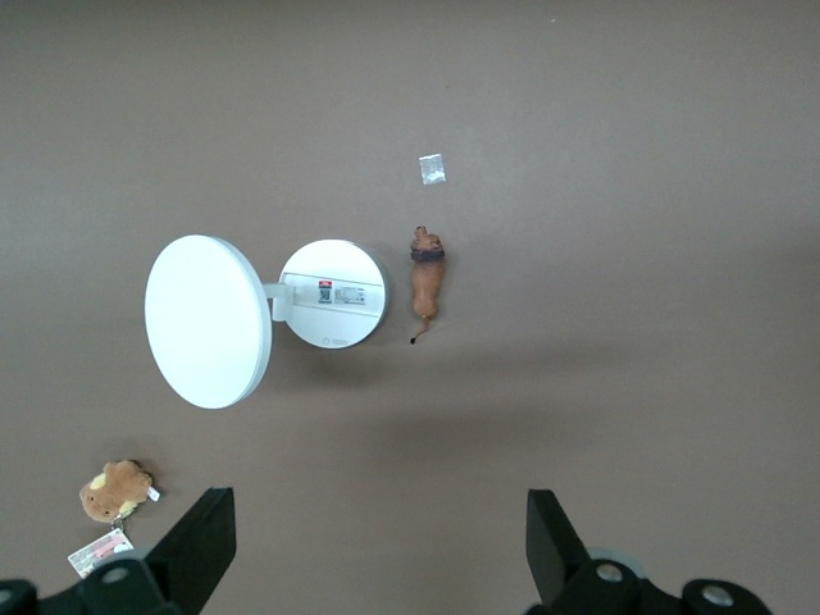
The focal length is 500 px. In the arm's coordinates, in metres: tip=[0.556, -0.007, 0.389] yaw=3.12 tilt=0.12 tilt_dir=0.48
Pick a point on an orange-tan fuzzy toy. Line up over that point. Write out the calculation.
Orange-tan fuzzy toy: at (426, 249)
Where the gripper would land: (442, 316)
Gap right in the image ≈ -0.012 m
Gap up in the image ≈ 0.077 m
Image right, in the arm's axes = (cos(yaw), sin(yaw)) = (cos(3.12), sin(3.12)) = (-1.000, 0.022)
Image up, in the arm's axes = (-sin(yaw), cos(yaw)) = (-0.022, -1.000)
Move = gap right × image right + gap up × image up = -0.012 × (-1.000, 0.022) + 0.077 × (-0.022, -1.000) = (0.010, -0.077) m
Goal = tip + move = (0.556, -0.007) + (0.010, -0.077) = (0.566, -0.084) m
Length of the move = √(0.010² + (-0.077)²) = 0.078 m
Already lined up (within 0.02 m)? 0.078 ≥ 0.02, so no
